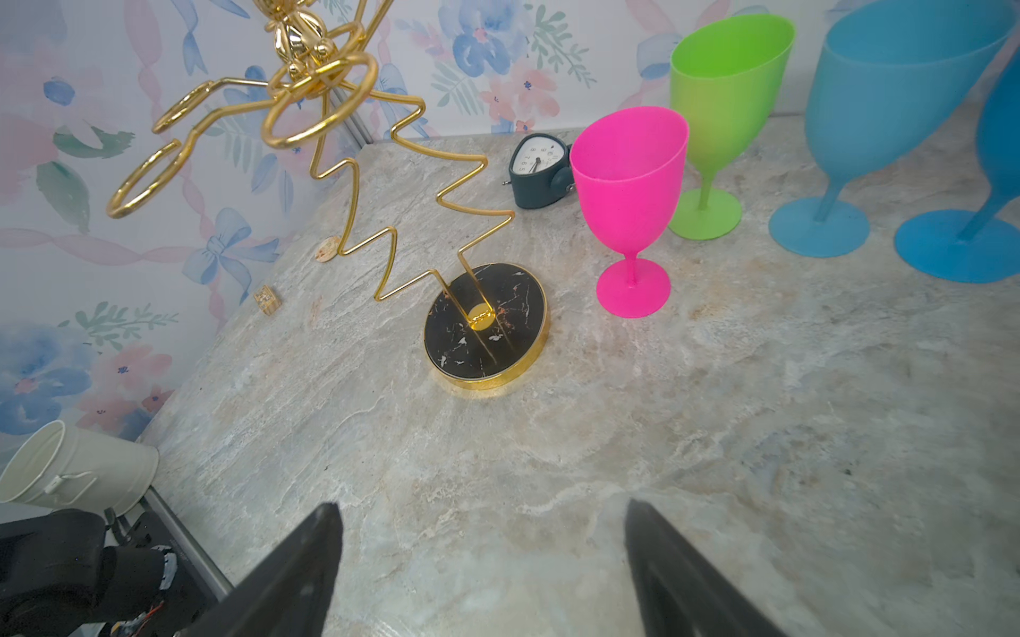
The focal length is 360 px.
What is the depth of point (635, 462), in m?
0.306
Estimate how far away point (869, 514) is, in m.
0.241
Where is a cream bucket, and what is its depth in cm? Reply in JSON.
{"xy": [77, 474], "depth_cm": 43.7}
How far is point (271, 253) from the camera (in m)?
0.751
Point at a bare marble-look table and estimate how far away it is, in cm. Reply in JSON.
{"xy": [607, 441], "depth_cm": 32.2}
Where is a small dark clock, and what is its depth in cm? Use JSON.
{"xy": [538, 171], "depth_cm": 47.9}
